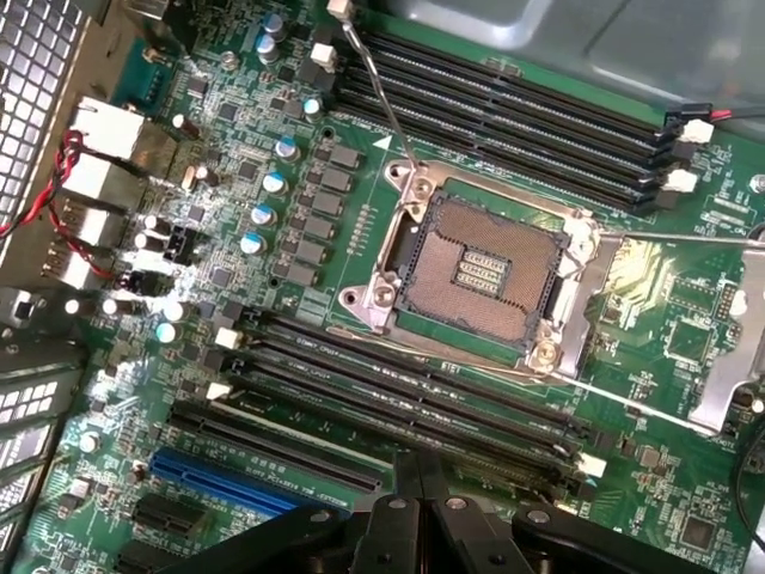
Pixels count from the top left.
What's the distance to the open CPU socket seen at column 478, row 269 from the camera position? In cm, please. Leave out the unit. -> 19.6
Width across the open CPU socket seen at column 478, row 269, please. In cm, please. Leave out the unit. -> 8.5
